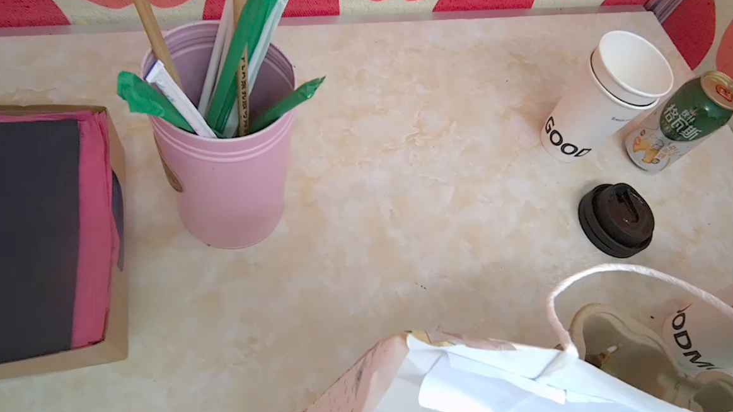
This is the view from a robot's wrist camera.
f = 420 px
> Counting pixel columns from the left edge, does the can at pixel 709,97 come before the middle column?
No.
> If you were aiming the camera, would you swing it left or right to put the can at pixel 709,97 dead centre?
Right.
